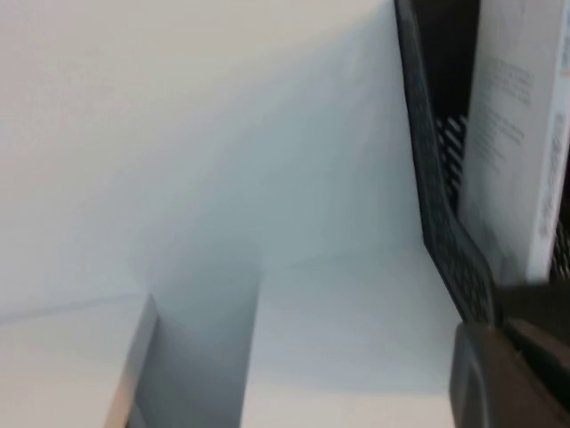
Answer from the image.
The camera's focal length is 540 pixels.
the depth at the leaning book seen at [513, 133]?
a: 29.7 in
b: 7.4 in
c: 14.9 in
c
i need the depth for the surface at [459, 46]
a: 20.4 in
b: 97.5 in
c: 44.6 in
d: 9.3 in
a
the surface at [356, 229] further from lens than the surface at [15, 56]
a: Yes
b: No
a
